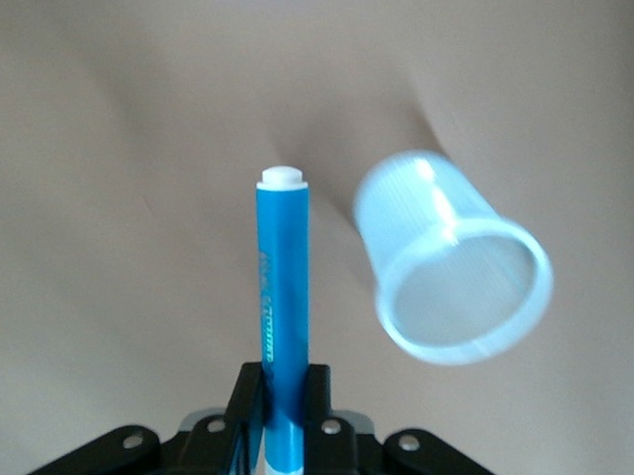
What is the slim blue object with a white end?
A marker
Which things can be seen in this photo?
A blue marker, a translucent light blue cup, a black gripper and a plain pale surface.
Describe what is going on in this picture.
A black gripper has a blue marker upright between its jaws, with a translucent light blue cup lying on its side on a pale surface nearby.
Depth reading at the point at (507, 72)?
Close to 27.4 centimetres.
Tell me the distance from the viewpoint to the point at (117, 447).
10.8 centimetres or so.
Could you estimate how far the blue marker located at (279, 294) is from the camera?
The camera is 13.8 centimetres from the blue marker located at (279, 294).
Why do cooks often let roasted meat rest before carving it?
Resting helps the meat hold on to more of its juices when it is cut.
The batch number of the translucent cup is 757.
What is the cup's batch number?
757
